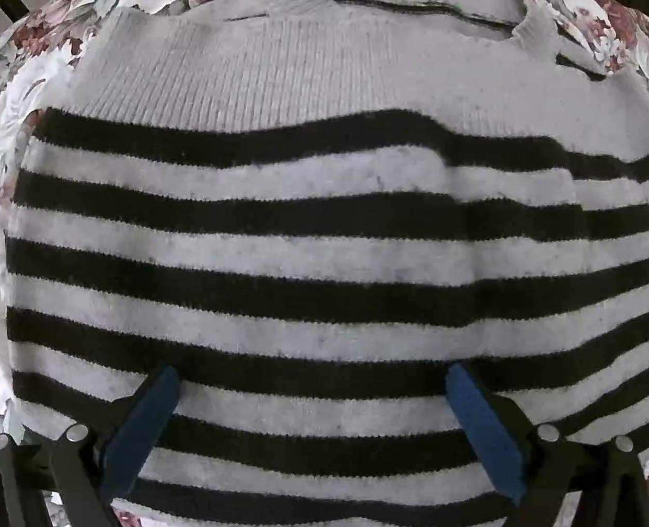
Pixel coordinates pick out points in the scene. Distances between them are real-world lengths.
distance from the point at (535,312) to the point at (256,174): 138 mm.
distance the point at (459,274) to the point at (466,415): 55 mm.
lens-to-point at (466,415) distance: 94 mm.
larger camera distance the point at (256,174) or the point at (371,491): The point at (256,174).
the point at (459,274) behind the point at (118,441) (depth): 60 mm.
